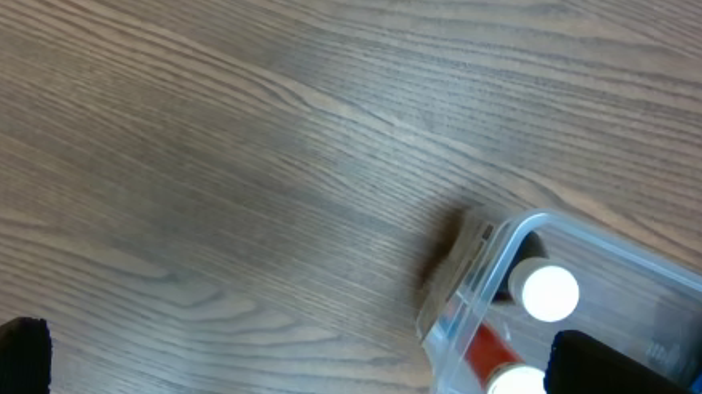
> The white cap at pixel x=542, y=282 stays put; if you carried the container at pixel x=656, y=309 there, would you move it right or left across the image?
Left
> In this gripper camera view, is the white cap at pixel x=542, y=282 narrow enough to fit between fingers that open to 20mm?
No
> If the robot picked up the container at pixel x=656, y=309 and set it down at the white cap at pixel x=542, y=282, would the object move farther from the camera or closer to the camera?
Closer
